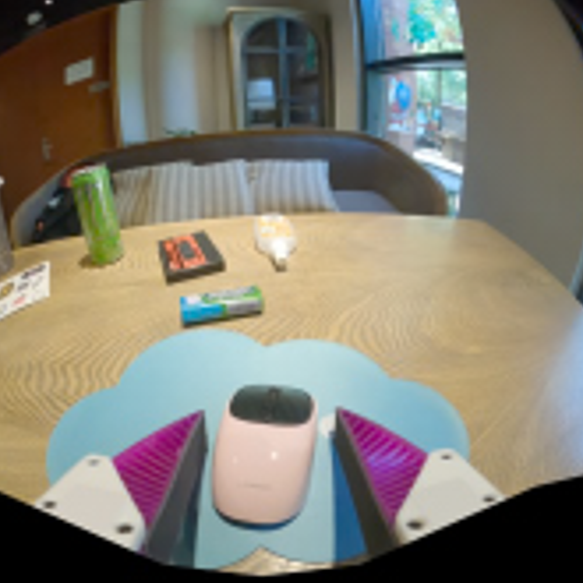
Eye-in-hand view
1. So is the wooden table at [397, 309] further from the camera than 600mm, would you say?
No
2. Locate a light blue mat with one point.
[178, 397]
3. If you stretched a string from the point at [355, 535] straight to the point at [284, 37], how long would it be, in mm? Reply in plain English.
The distance from the point at [355, 535] to the point at [284, 37] is 2823mm.
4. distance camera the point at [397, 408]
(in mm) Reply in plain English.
The z-distance from the camera to the point at [397, 408] is 218mm.
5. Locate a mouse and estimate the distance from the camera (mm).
[270, 457], 155mm
